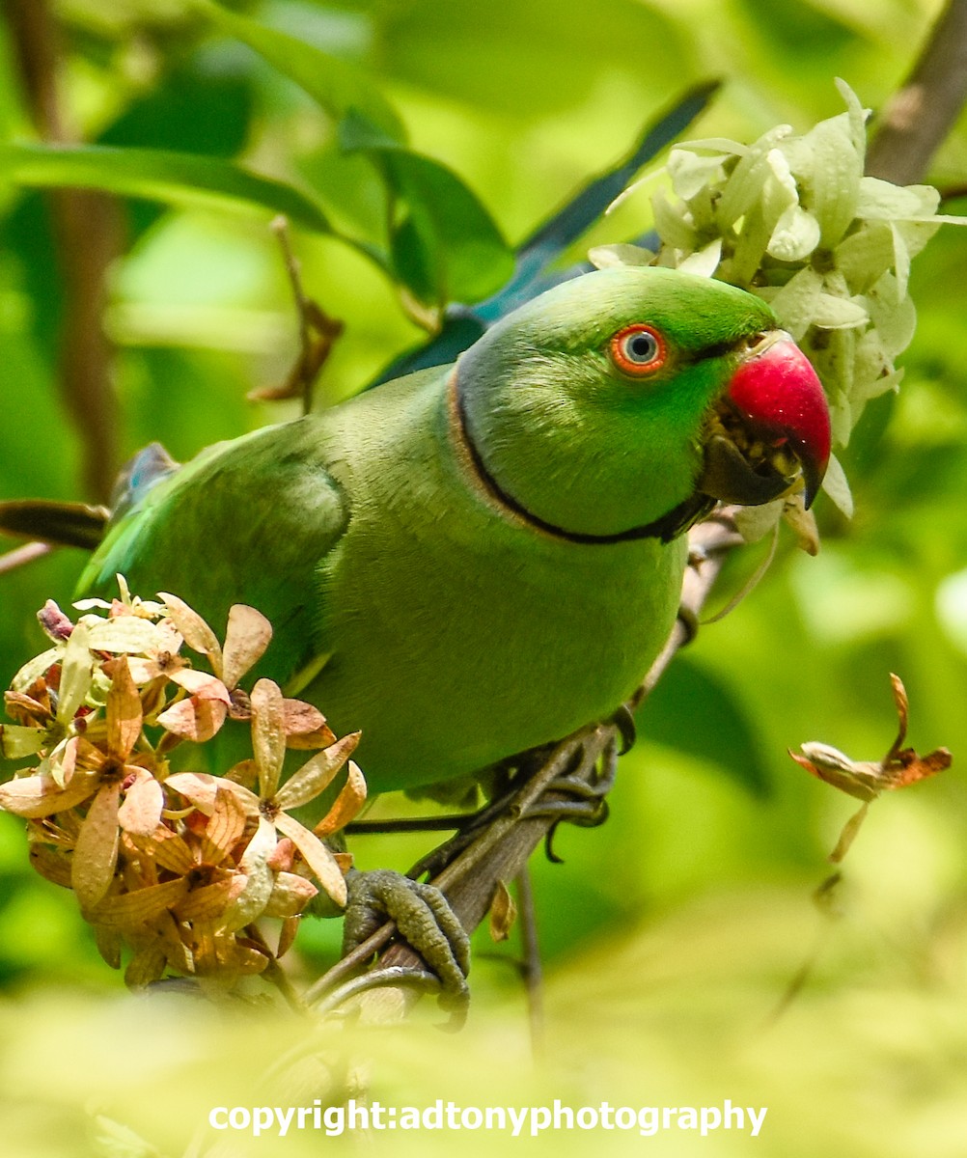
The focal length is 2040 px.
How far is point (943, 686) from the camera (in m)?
0.39
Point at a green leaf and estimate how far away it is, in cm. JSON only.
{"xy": [432, 224], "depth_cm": 33.8}
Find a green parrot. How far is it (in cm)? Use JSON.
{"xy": [491, 516], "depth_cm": 27.1}
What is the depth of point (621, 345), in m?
0.26
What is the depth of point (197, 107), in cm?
40.5
